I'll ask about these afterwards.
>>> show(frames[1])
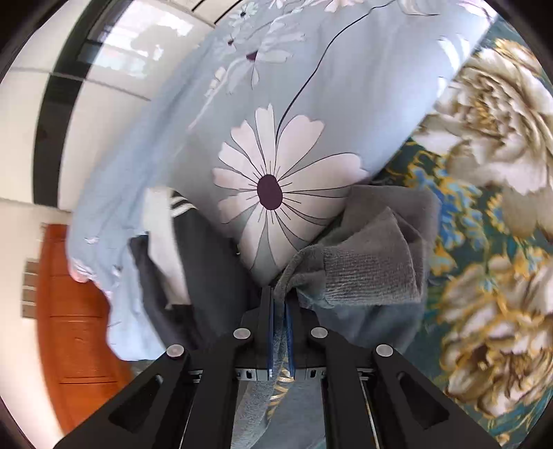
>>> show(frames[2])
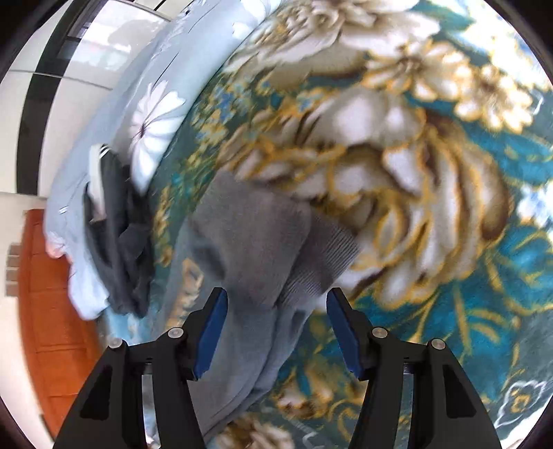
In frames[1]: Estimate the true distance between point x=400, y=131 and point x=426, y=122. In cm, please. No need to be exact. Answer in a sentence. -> The actual distance between point x=400, y=131 and point x=426, y=122 is close to 5 cm.
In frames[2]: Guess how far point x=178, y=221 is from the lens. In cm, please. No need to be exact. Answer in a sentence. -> The estimated depth of point x=178, y=221 from the camera is 26 cm.
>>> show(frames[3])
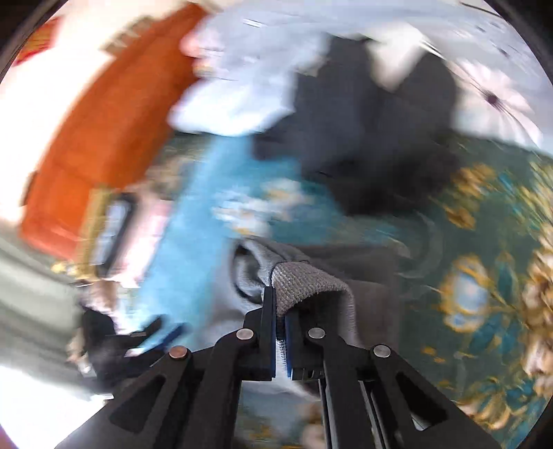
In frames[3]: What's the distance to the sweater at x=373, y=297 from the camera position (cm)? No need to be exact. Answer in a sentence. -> Along the camera's viewing axis, the sweater at x=373, y=297 is 20 cm out.
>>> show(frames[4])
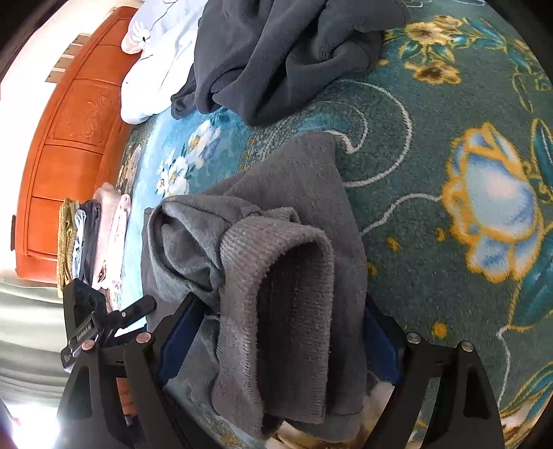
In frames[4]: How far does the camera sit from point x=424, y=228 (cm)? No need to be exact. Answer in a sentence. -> Judging by eye, point x=424, y=228 is 9 cm from the camera.
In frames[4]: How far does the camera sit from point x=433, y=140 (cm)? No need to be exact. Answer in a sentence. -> Looking through the camera, point x=433, y=140 is about 9 cm away.
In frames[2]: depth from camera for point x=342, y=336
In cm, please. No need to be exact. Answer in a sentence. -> The distance from the camera to point x=342, y=336 is 9 cm.
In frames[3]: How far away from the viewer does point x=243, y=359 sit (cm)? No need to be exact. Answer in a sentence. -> The depth at point x=243, y=359 is 7 cm.
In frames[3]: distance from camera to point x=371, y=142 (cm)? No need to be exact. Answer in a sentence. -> Measured from the camera, point x=371, y=142 is 24 cm away.
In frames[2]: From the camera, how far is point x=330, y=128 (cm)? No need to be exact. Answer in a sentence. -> Point x=330, y=128 sits 14 cm from the camera.
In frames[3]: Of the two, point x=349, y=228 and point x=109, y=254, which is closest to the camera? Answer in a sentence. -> Looking at point x=349, y=228 and point x=109, y=254, what sits nearer the lens is point x=349, y=228.
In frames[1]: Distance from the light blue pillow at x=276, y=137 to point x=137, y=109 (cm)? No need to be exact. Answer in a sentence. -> The distance from point x=137, y=109 to the light blue pillow at x=276, y=137 is 116 cm.
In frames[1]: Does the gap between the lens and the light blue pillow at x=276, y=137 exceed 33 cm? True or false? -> False.
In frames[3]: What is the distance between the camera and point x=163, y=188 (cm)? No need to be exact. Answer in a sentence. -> The photo places point x=163, y=188 at a depth of 71 cm.
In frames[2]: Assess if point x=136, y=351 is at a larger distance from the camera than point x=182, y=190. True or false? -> False.
